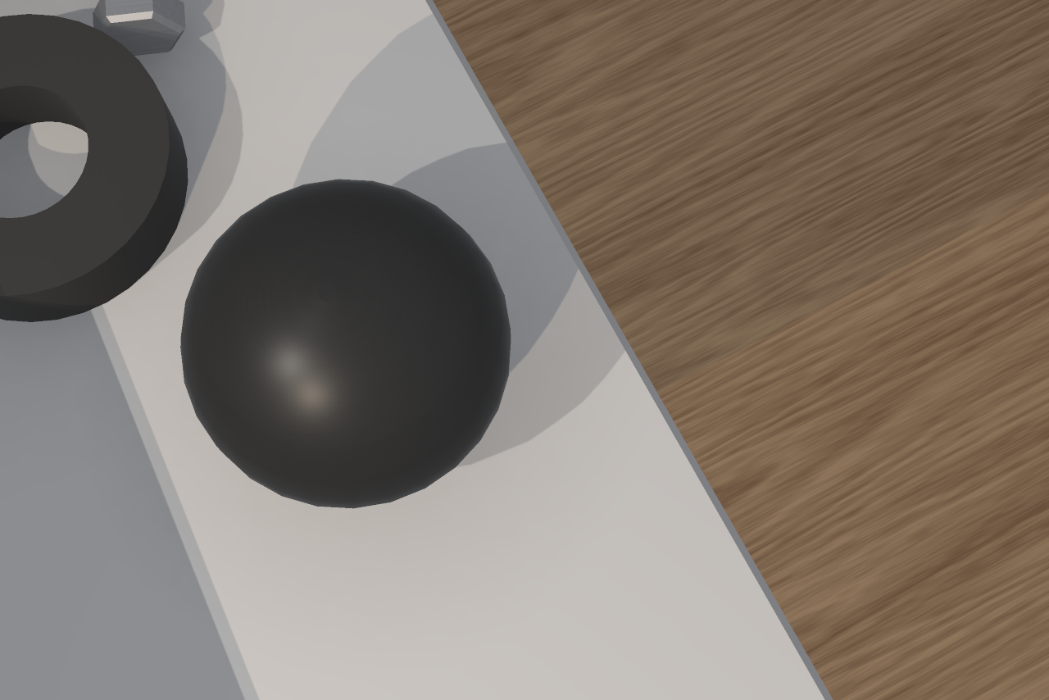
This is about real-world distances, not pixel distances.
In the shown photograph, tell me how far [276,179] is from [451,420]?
0.10 m

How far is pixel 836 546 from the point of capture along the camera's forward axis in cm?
124.0

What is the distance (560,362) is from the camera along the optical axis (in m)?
0.33

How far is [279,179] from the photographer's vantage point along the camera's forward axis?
0.35m

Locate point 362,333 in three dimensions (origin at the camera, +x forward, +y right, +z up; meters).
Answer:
(0.267, -0.029, 0.003)

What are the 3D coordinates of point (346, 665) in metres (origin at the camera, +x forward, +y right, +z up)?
(0.315, -0.038, -0.068)

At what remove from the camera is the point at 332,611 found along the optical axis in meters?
0.32

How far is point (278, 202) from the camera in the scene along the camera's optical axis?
0.28 meters

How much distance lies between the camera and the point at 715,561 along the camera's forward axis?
321 millimetres

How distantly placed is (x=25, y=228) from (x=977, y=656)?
3.457ft

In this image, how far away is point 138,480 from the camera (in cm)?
32.6

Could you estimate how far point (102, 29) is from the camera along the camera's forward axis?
34.1 centimetres

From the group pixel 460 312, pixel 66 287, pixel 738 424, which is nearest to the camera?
pixel 460 312

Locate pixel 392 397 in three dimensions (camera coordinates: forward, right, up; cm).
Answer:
(27.0, -2.4, -0.9)

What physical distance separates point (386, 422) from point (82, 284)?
0.09 m

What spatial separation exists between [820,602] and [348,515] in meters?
0.96

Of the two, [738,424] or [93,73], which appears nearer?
[93,73]

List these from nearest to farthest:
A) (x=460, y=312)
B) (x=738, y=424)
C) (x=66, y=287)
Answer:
(x=460, y=312) < (x=66, y=287) < (x=738, y=424)

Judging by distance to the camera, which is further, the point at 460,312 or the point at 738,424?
the point at 738,424

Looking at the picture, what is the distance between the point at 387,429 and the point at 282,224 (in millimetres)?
44

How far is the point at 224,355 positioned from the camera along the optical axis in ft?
0.90
